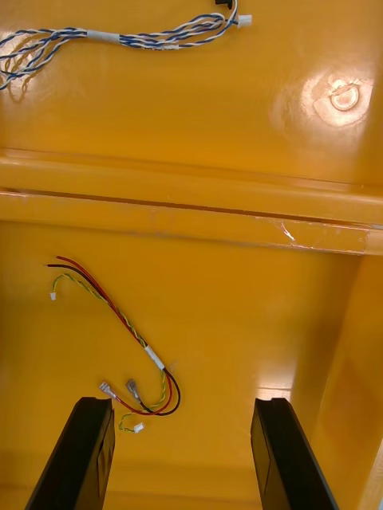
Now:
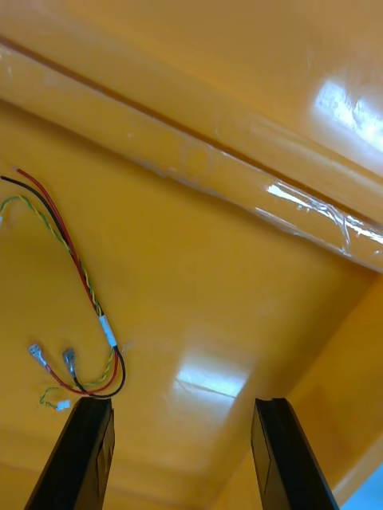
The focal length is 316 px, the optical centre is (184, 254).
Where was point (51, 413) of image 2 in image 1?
[132, 437]
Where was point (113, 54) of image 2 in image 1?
[91, 176]
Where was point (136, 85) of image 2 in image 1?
[110, 189]
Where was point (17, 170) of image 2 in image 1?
[56, 257]
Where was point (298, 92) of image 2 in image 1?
[236, 137]
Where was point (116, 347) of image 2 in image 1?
[164, 369]
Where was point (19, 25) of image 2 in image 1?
[35, 181]
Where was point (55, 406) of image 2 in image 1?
[132, 430]
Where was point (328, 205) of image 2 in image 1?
[267, 219]
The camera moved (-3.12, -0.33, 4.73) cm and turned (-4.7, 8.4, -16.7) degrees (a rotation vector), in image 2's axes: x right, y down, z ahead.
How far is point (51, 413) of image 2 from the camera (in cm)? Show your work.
Match in image 1: (132, 437)
Lens distortion: small
Without the rotation = (132, 437) rotated by (4.7, -8.4, 16.7) degrees = (39, 383)
Parallax in y = 383 - 413 = -30 px
Pixels from centre = 383 - 254 = 129 px
Depth = (focal length × move down - pixels from centre × move ahead) / parallax = (316 × (-0.33) - 129 × 4.73) / (-30) = (-104.28 - 610.17) / (-30) = -714.45 / (-30) = 23.8 cm
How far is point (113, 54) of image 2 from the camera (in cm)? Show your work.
Match in image 1: (91, 176)
Lens distortion: small
Without the rotation = (91, 176) rotated by (4.7, -8.4, 16.7) degrees = (68, 111)
Parallax in y = 111 - 54 = 57 px
Pixels from centre = 111 - 254 = -143 px
Depth = (focal length × move down - pixels from centre × move ahead) / parallax = (316 × (-0.33) - (-143) × 4.73) / 57 = (-104.28 - (-676.39)) / 57 = 572.11 / 57 = 10.0 cm
